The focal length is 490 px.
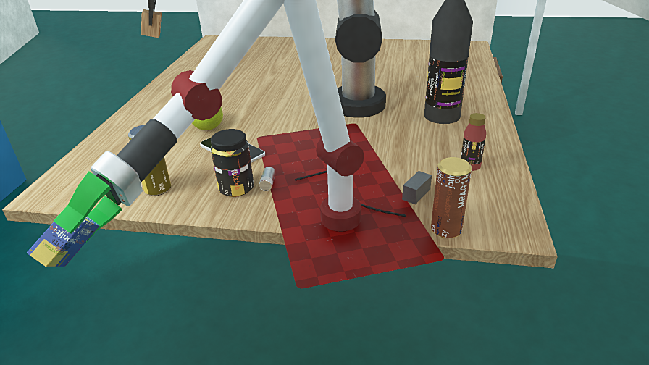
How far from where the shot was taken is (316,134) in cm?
116.5

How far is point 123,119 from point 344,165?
29.10 inches

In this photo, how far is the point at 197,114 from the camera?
69.8cm

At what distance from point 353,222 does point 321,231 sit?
0.060 metres

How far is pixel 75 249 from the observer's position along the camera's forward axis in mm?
642

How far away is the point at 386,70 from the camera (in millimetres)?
1485

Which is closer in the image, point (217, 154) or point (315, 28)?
point (315, 28)

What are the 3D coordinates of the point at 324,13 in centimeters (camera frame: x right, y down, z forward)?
(-0.1, -58.8, 171.8)

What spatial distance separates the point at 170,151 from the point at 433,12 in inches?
40.31

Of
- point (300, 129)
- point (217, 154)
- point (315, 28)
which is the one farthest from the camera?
point (300, 129)

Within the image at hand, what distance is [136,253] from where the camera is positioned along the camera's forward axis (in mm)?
2193

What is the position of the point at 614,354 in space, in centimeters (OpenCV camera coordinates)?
(98.7, 58.6, 168.1)

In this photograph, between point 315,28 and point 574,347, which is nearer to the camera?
point 315,28

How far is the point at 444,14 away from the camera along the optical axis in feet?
3.492

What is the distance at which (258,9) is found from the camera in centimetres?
62.8

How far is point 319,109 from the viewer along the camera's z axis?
737 mm

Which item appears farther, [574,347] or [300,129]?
[574,347]

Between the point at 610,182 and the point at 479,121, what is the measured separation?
6.428 ft

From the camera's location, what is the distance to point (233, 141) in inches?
35.67

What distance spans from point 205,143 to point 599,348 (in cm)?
150.2

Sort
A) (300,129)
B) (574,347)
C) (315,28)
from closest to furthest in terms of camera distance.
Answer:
(315,28), (300,129), (574,347)

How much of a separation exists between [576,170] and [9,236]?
9.368 ft

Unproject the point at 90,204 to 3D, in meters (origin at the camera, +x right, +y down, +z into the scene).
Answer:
(-0.274, 0.026, 0.579)
